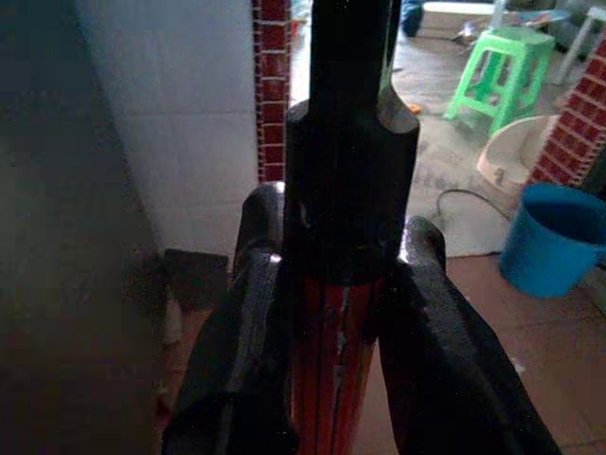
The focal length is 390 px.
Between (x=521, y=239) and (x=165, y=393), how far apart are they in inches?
39.54

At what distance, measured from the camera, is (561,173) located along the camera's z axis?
120.7cm

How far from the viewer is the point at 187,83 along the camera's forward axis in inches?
30.71

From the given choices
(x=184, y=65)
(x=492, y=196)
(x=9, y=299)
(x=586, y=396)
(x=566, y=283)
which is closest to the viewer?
(x=9, y=299)

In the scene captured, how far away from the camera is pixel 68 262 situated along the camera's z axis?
1.627 ft

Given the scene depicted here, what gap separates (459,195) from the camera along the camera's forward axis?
4.876ft

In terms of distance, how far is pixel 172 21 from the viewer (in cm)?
70.4

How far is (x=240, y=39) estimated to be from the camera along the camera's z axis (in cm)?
73.5

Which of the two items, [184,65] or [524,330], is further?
[524,330]

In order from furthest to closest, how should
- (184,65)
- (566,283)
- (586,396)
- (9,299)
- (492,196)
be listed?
(492,196)
(566,283)
(586,396)
(184,65)
(9,299)

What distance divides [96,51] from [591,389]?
131.1 centimetres

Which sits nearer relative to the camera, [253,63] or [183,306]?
[253,63]

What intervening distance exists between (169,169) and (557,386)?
3.458ft

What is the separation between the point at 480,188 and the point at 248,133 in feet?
3.495

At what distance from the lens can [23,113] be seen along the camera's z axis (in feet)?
1.394

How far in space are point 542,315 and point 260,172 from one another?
0.868 metres

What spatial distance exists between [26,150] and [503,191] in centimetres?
153.4

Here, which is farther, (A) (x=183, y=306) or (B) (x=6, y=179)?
(A) (x=183, y=306)

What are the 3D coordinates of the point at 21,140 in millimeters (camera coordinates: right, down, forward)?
(-311, -92, 418)

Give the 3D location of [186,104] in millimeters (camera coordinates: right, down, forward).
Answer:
(-252, -253, 809)

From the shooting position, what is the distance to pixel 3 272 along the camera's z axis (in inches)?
14.49

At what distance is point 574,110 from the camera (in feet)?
3.808

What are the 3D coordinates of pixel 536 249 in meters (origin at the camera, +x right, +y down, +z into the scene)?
(0.618, 0.066, 1.025)
